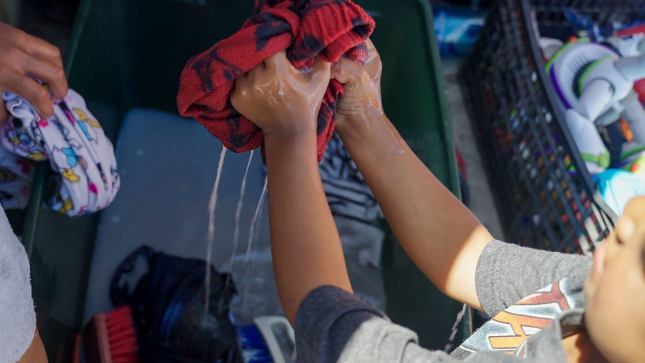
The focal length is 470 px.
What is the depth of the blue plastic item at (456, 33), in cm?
162.2
